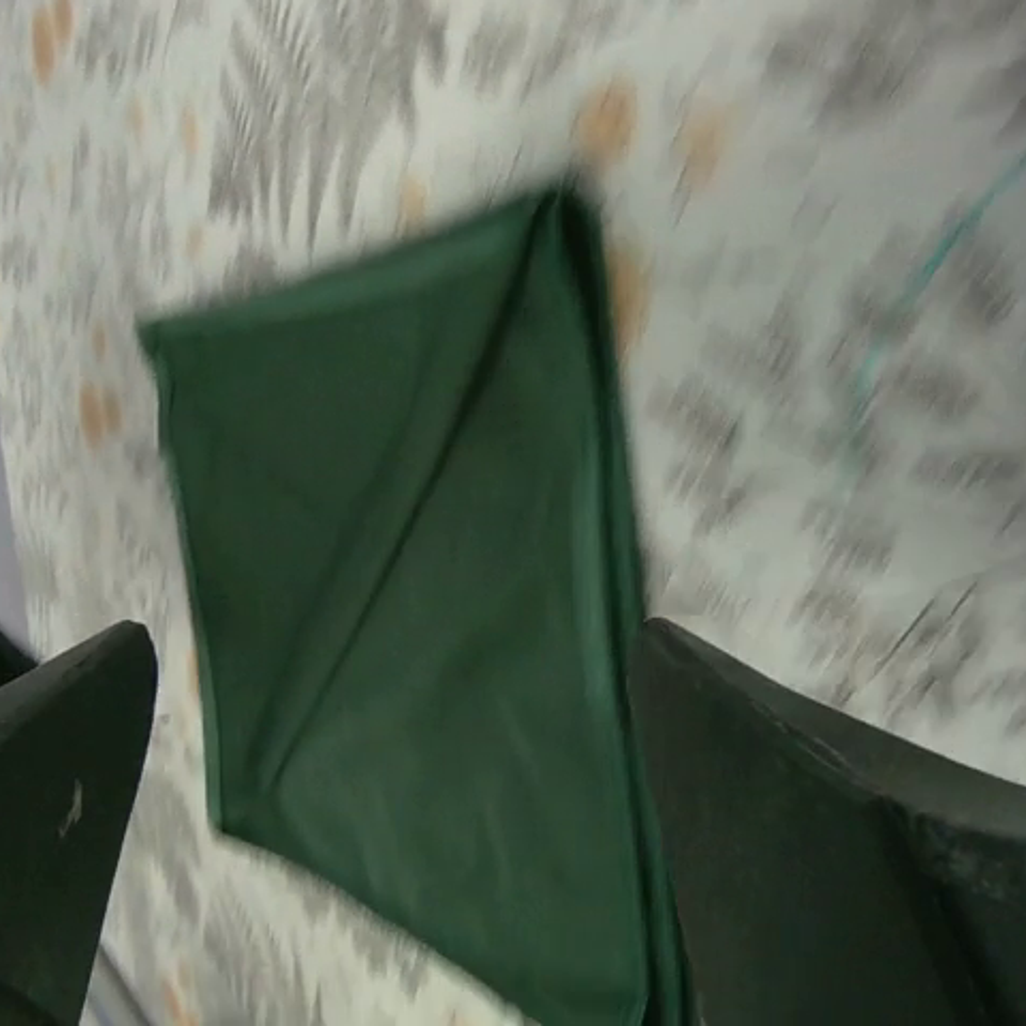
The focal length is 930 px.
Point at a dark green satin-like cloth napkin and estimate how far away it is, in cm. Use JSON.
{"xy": [396, 428], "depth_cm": 28.5}
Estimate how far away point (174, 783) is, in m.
0.543
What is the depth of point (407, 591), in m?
0.296
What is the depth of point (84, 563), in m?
0.613
